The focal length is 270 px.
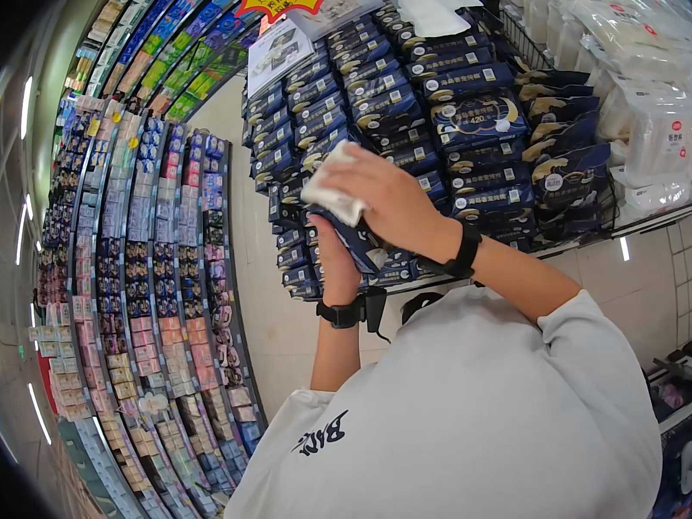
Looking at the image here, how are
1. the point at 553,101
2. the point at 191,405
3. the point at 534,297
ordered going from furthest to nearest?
1. the point at 191,405
2. the point at 553,101
3. the point at 534,297

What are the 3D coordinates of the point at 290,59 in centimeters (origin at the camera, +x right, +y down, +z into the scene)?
(-15.8, -51.1, 53.2)

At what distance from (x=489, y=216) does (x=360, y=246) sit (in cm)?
29.1

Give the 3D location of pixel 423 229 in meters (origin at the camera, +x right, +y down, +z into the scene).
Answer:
(0.084, -0.033, 0.281)

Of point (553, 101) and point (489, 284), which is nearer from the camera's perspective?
point (489, 284)

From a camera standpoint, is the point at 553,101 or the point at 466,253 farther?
the point at 553,101

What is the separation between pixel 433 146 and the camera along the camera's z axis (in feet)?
1.516

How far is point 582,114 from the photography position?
0.329 metres

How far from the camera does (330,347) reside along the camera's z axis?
1.285 ft

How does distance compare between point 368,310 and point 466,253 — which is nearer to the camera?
point 466,253

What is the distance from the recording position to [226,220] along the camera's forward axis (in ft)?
8.393

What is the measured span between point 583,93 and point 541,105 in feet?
0.516

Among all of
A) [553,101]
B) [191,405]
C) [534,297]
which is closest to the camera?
[534,297]

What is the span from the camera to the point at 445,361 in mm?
239

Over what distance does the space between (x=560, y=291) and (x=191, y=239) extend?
260.3 cm

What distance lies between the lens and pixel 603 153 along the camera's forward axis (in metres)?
0.324

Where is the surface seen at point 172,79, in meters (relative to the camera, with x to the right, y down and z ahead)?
(-3.195, -3.133, 3.136)

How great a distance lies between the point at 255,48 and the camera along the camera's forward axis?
24.80 inches

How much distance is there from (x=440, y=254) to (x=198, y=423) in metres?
2.488

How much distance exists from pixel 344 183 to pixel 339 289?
14.6cm

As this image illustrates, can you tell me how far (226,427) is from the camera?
198.4 centimetres

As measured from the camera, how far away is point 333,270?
35.2 cm

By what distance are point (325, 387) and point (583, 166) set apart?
663 mm
